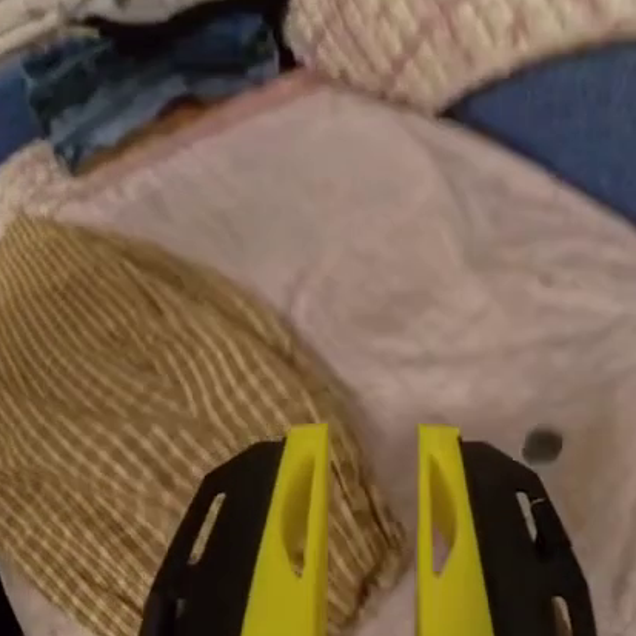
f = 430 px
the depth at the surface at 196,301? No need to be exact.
around 13 inches
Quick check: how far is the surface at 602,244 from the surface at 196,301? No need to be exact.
around 15 inches
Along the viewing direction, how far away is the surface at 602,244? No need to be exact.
around 15 inches
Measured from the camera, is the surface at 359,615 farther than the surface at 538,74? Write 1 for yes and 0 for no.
0
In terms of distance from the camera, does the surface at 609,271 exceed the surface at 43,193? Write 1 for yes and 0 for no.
0
